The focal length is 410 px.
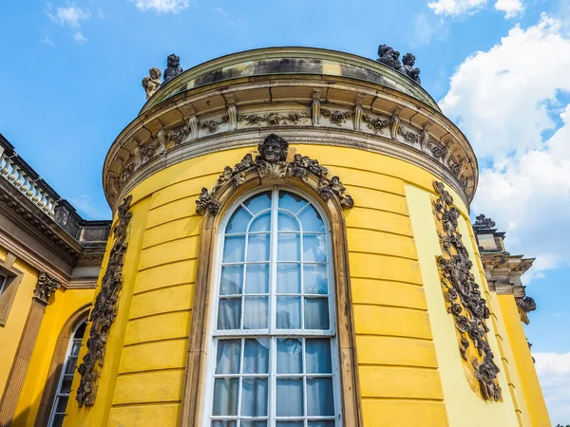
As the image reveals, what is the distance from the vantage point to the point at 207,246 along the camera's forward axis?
650 centimetres

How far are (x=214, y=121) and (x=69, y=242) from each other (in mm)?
8189

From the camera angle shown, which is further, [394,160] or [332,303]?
[394,160]

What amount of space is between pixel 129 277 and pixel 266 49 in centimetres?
541

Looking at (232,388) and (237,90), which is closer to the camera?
(232,388)

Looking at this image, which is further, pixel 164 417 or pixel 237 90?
pixel 237 90

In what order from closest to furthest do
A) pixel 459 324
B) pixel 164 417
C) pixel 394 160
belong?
pixel 164 417
pixel 459 324
pixel 394 160

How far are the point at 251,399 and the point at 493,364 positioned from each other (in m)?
3.92

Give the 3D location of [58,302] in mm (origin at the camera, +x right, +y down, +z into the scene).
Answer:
(-7316, 2868, 13188)

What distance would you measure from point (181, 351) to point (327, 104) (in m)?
4.97

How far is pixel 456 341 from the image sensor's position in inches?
245

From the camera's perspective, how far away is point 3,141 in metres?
11.2

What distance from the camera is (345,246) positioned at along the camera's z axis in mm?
6297

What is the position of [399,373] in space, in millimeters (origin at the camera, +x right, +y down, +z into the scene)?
(1518, 2122, 5414)

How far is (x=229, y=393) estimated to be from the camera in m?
5.57

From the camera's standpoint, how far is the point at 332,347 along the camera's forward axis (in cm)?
571

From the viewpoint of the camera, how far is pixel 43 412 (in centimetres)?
1164

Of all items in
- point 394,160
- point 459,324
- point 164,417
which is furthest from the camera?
point 394,160

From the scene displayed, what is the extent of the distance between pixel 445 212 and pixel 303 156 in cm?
293

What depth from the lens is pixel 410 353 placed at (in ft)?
18.4

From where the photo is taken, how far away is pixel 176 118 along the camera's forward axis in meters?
8.09

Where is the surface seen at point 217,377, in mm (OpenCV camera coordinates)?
(-943, 2276, 5672)

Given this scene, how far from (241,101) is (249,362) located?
467 cm
